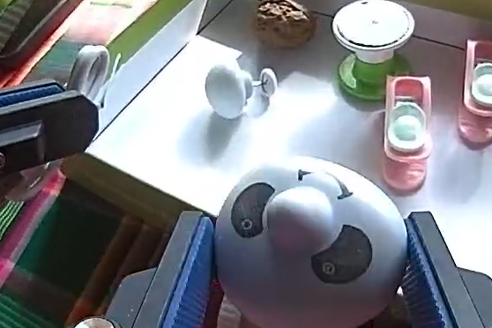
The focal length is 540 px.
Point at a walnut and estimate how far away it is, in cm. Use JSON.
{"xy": [283, 24], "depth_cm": 25.0}
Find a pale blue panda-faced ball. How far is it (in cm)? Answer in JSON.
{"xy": [305, 262], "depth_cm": 10.6}
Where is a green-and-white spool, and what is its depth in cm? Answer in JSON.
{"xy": [371, 46], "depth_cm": 21.5}
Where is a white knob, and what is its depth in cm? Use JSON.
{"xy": [227, 88], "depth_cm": 22.8}
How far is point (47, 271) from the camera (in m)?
0.192
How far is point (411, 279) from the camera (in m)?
0.105
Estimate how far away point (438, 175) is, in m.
0.205
